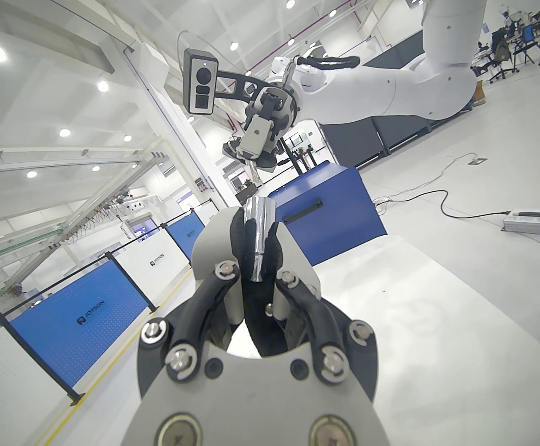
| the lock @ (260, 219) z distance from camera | 12 cm |
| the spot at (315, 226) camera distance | 67 cm |
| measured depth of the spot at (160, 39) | 418 cm |
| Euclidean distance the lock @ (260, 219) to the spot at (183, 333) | 7 cm |
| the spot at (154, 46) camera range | 427 cm |
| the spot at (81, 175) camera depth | 527 cm |
